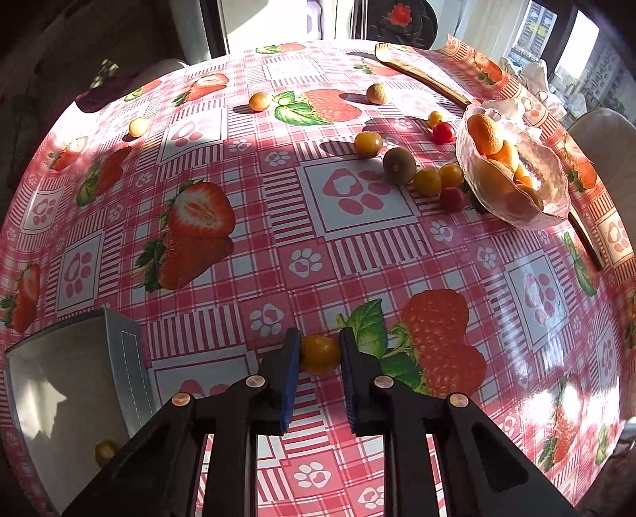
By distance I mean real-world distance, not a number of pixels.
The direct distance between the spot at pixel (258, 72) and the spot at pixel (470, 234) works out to 12.9 inches.
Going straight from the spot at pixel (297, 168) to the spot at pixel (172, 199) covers 4.0 inches.
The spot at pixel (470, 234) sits 6.2 inches from the camera.
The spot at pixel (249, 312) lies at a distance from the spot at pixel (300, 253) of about 1.8 inches.
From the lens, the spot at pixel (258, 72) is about 9.7 inches away.
